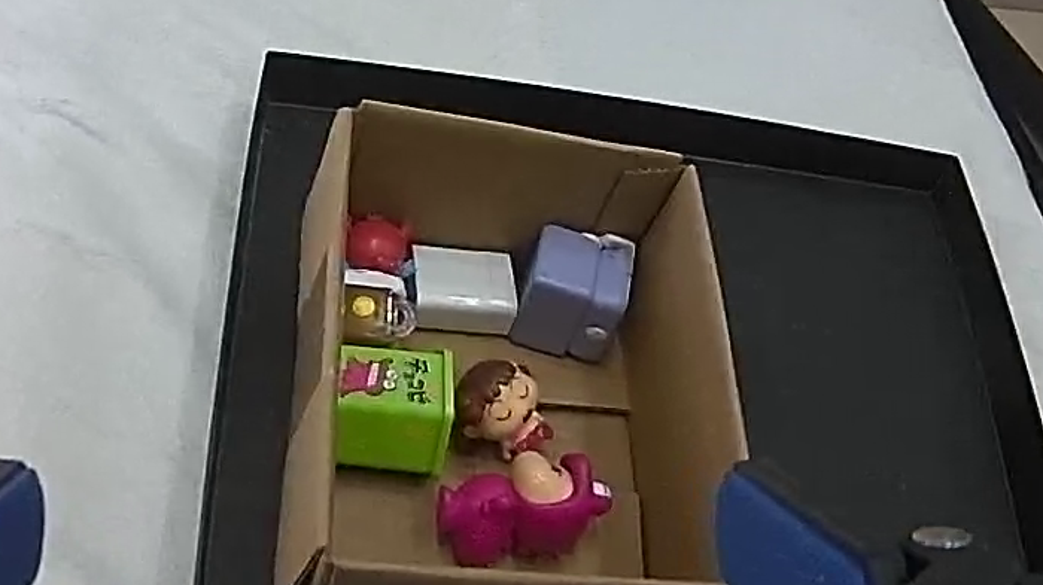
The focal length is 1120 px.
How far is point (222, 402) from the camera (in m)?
0.41
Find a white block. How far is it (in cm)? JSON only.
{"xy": [464, 289], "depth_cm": 43.7}
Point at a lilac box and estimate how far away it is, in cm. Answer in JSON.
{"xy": [575, 289], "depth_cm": 42.5}
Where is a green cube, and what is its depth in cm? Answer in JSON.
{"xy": [391, 407], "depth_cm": 37.2}
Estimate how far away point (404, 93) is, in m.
0.52
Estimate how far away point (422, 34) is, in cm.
58.5
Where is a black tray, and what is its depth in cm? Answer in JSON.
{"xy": [870, 317], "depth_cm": 50.6}
